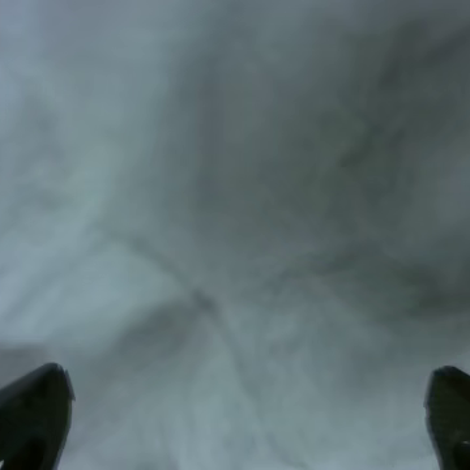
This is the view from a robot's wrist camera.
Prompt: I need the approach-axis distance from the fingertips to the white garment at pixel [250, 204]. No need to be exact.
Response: 9 cm

